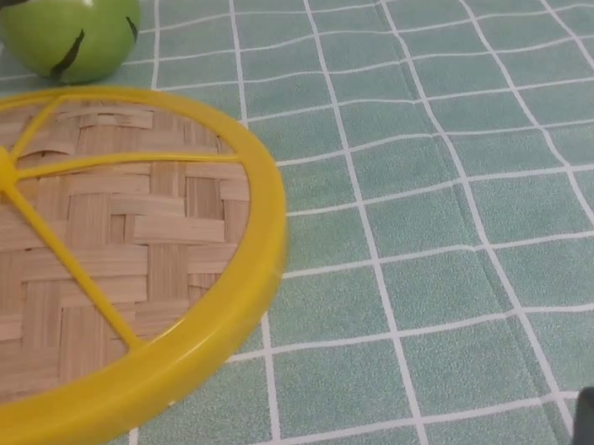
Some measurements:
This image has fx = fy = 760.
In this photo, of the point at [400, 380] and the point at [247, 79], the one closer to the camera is the point at [400, 380].
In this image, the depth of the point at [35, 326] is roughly 10 inches.
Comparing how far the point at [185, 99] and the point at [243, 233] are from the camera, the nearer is the point at [243, 233].
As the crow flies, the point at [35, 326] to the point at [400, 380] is 5 inches.
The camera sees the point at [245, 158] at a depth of 13 inches.
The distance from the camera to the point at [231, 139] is 14 inches.
